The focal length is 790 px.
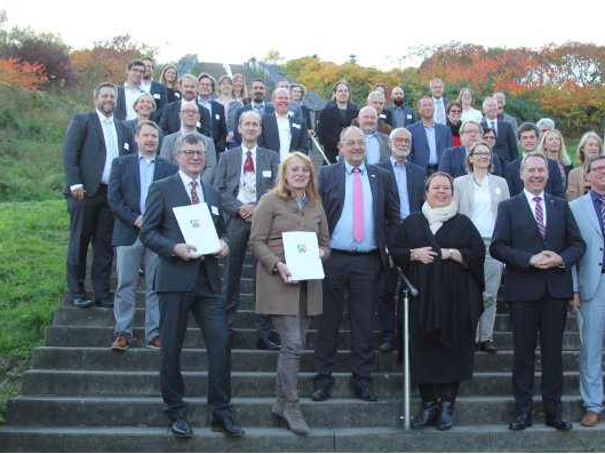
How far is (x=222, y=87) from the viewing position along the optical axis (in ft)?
36.9

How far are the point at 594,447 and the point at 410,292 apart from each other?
74.3 inches

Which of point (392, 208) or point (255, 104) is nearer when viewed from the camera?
point (392, 208)

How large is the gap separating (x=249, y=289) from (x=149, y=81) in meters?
3.86

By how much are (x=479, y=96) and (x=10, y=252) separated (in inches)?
611

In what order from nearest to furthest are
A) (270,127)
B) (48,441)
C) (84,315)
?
1. (48,441)
2. (84,315)
3. (270,127)

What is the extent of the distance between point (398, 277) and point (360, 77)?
60.1 ft

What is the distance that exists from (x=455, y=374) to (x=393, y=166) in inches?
92.0

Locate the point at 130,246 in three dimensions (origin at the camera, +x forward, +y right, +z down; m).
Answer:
(6.95, -1.50, 0.17)

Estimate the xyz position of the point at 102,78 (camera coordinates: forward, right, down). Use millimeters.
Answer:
(23783, -5966, -4437)

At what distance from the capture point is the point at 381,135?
29.7ft

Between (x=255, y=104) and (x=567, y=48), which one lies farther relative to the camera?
(x=567, y=48)

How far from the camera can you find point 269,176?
7.40 meters

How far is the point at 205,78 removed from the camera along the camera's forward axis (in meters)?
10.5

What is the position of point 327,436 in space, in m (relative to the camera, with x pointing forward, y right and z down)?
(5.95, 0.19, 1.58)

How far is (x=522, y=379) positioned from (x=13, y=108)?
690 inches

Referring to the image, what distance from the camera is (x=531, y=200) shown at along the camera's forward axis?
647cm

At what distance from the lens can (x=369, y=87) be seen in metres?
24.1

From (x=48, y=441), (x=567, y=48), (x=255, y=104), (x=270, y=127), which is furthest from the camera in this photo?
(x=567, y=48)

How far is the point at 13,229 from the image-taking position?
10.5 metres

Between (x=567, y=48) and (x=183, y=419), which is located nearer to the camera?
(x=183, y=419)

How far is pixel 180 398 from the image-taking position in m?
5.80

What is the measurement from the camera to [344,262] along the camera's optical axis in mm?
6448
